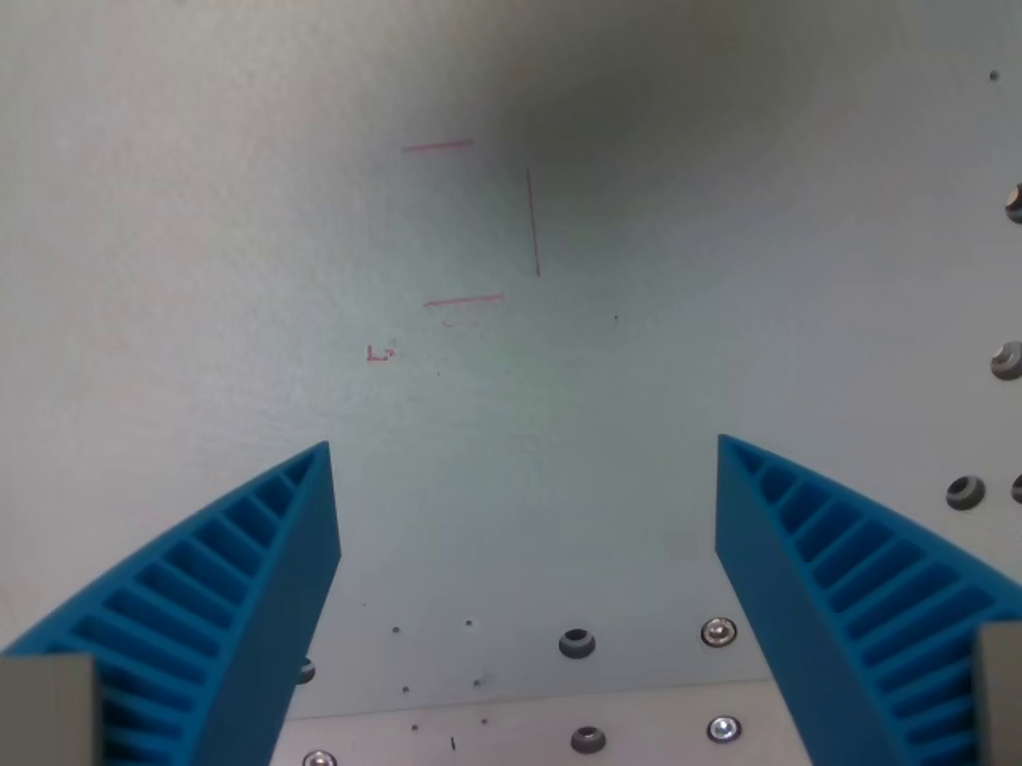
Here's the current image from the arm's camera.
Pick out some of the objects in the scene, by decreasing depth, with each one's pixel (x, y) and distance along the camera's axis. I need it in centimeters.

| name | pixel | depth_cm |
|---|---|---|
| metal screw | [588, 739] | 50.6 |
| metal screw | [720, 730] | 50.5 |
| metal screw | [578, 643] | 48.7 |
| metal screw | [719, 632] | 48.5 |
| metal screw | [965, 493] | 45.7 |

